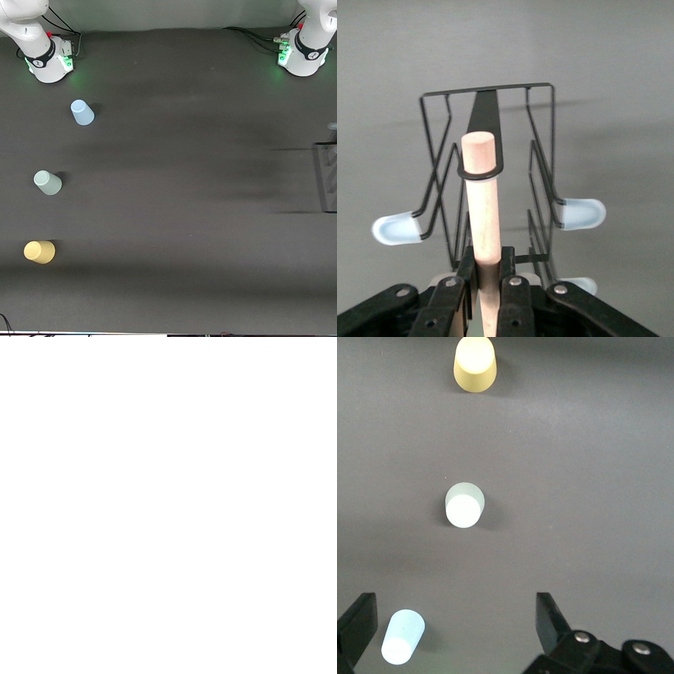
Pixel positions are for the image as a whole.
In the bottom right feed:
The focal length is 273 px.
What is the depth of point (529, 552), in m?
0.550
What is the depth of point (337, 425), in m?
0.505
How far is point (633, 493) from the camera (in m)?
0.522
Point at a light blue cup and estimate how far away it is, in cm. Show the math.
Location: (404, 637)
Endpoints: (386, 630), (417, 644)
Apparent span = sqrt((417 - 386)^2 + (644 - 630)^2) = 34 px
Physical span: about 6.8 cm
Depth = focal length * physical span / apparent span = 273 * 6.8 / 34 = 54.6 cm
